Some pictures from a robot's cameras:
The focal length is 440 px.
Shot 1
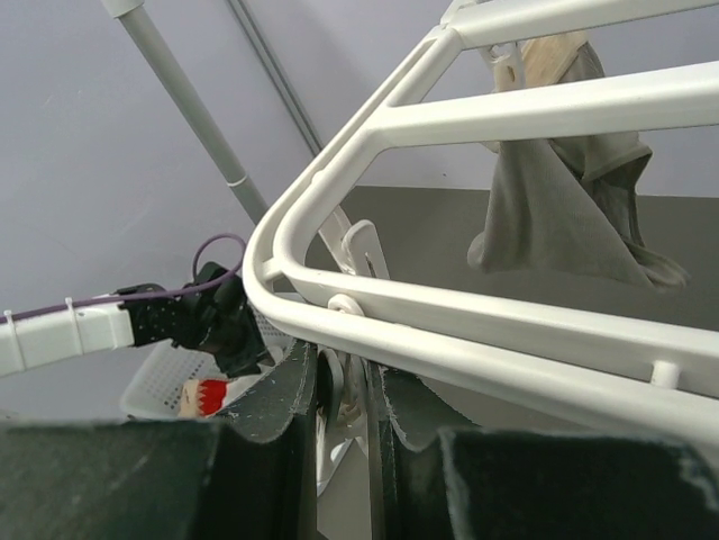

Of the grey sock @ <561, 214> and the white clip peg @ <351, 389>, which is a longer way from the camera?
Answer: The grey sock
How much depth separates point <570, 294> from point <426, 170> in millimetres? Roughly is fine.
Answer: 346 mm
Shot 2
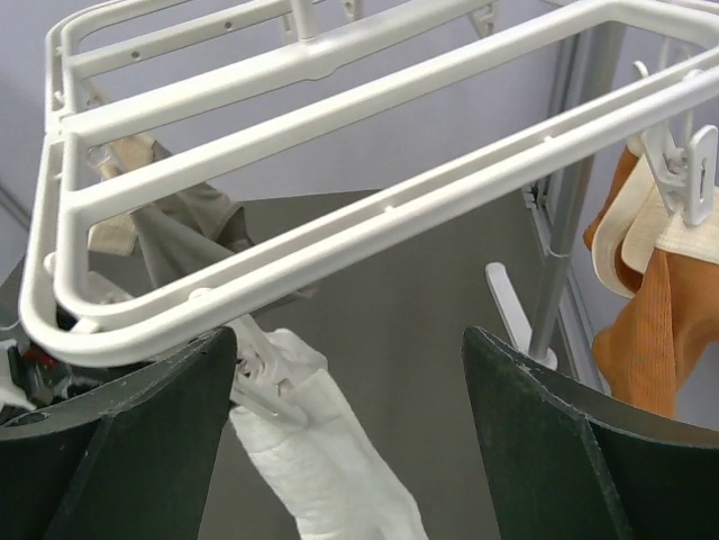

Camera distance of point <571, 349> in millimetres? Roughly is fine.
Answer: 636 mm
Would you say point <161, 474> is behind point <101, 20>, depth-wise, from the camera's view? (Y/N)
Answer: N
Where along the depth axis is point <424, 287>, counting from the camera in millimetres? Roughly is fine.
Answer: 759 mm
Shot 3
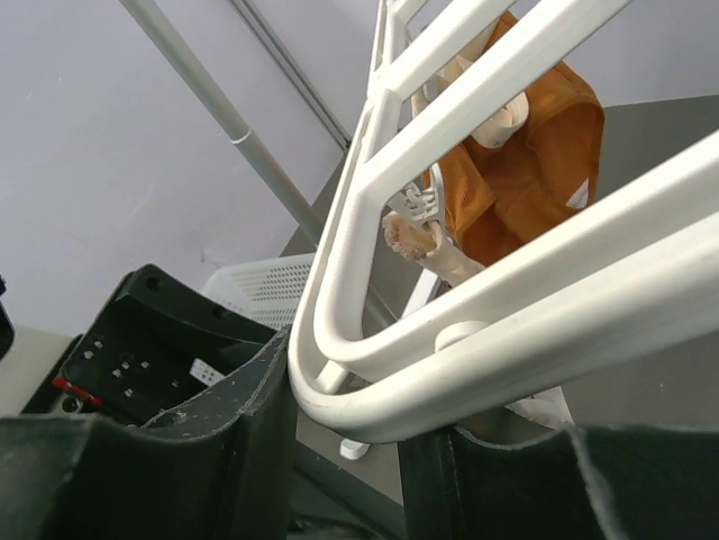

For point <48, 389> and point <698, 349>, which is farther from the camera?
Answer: Point <698, 349>
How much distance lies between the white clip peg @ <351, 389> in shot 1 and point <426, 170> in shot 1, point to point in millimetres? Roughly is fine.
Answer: 950 mm
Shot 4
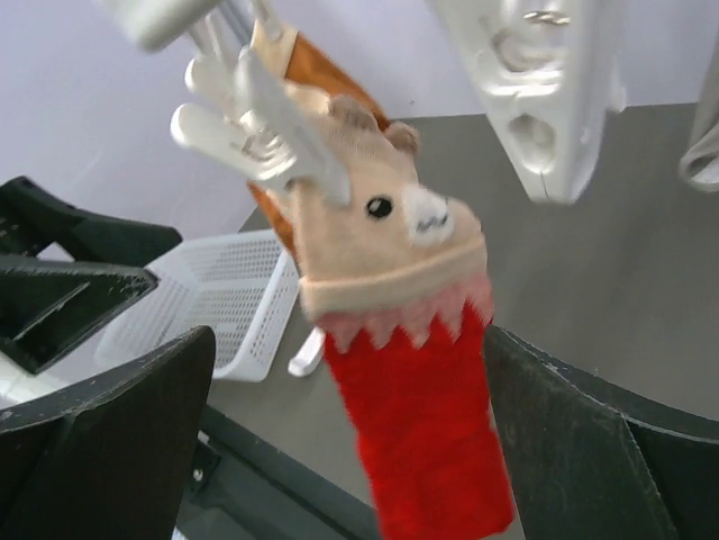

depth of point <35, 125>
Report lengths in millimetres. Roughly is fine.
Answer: 735 mm
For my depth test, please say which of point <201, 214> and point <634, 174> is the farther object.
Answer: Point <201, 214>
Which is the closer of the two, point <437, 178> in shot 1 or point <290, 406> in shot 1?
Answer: Point <290, 406> in shot 1
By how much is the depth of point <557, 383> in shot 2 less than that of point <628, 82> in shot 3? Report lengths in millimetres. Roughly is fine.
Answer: 590 mm
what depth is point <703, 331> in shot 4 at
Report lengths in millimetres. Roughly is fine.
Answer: 467 mm
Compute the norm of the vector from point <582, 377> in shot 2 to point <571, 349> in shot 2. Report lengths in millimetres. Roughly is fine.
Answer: 45 mm
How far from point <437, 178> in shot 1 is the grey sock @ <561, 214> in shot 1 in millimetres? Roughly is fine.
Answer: 744 mm
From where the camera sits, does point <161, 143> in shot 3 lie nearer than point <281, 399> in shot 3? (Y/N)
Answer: N
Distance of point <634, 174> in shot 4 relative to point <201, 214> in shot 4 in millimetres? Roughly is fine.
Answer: 846 mm
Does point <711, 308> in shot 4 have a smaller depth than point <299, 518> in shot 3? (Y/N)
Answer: Y
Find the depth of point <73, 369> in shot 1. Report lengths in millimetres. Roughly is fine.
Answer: 817 mm
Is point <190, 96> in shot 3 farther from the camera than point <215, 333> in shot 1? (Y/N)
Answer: Y
